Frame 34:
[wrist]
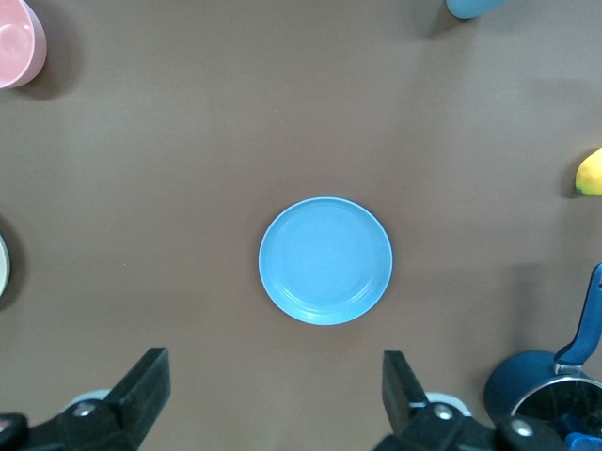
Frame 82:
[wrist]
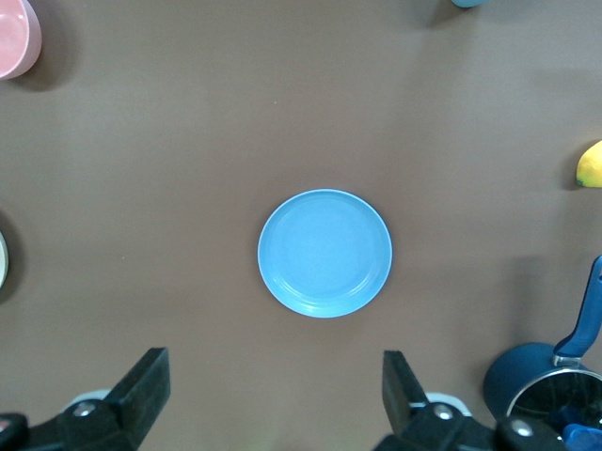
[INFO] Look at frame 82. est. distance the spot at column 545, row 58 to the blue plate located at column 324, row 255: 41.4 cm.
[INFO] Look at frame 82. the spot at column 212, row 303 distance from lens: 58.4 cm.
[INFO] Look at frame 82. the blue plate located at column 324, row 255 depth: 56.0 cm.
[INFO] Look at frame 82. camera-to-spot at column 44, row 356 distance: 61.1 cm.
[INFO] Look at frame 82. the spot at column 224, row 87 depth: 51.6 cm.
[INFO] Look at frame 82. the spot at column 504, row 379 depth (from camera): 55.2 cm.
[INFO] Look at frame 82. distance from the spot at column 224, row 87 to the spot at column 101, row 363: 49.7 cm.
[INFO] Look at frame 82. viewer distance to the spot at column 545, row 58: 49.9 cm.
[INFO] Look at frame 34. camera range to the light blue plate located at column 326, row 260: 56.1 cm.
